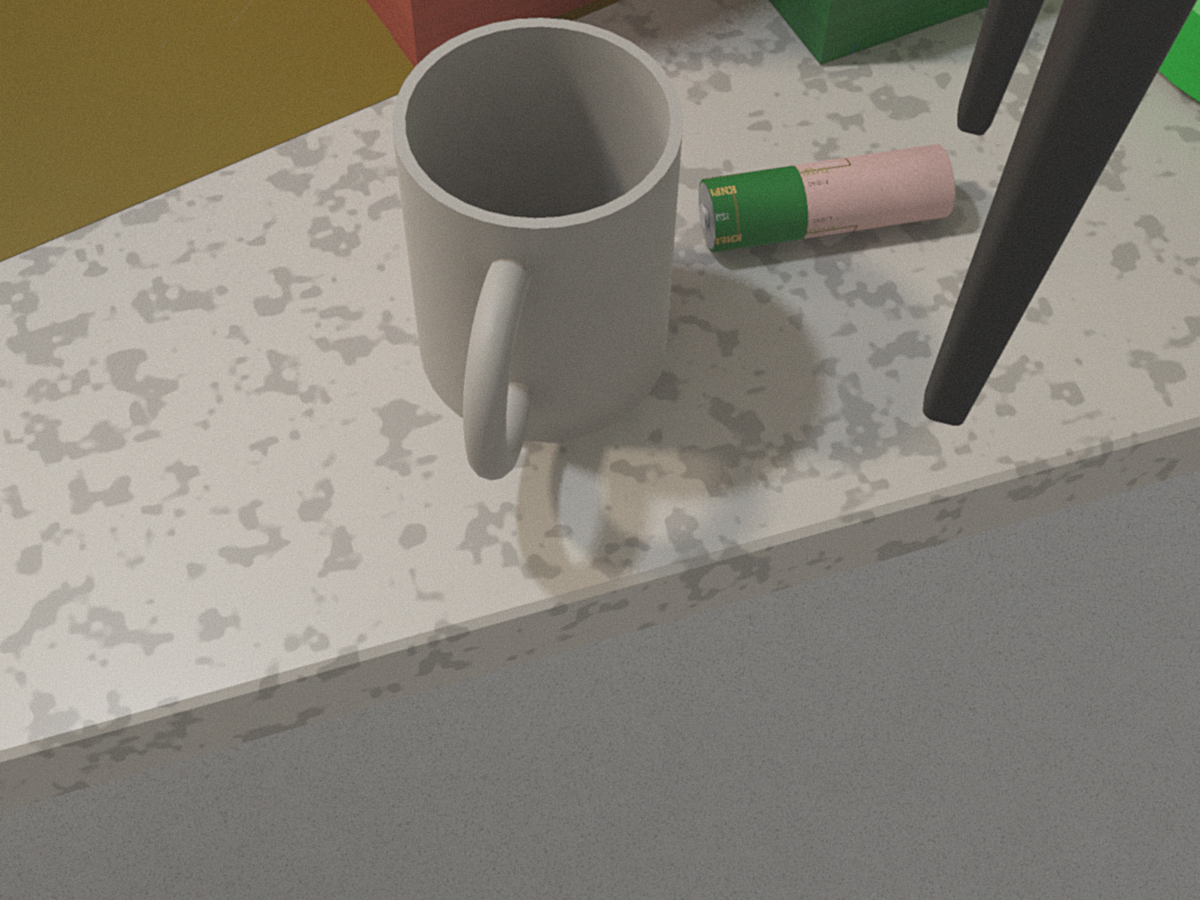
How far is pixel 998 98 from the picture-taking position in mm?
266

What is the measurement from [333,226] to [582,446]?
0.105 m

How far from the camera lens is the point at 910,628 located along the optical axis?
4.636 feet

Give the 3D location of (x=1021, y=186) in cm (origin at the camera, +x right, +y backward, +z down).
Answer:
(4.7, -18.8, -2.9)

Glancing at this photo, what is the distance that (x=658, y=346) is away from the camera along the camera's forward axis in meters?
0.445

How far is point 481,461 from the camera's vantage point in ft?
1.280

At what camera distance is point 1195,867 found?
1.301 metres

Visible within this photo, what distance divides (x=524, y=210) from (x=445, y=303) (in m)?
0.065

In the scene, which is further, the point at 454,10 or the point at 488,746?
the point at 488,746

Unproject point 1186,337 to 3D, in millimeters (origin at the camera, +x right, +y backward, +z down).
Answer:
(163, -469, -31)

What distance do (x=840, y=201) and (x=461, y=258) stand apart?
130 mm

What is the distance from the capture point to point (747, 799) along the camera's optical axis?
52.24 inches

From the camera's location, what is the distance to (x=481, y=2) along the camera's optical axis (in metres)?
0.515

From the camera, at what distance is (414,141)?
41.0cm

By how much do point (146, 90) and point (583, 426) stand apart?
0.606 ft

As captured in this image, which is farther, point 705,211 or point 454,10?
point 454,10

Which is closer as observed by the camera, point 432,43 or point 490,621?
point 490,621
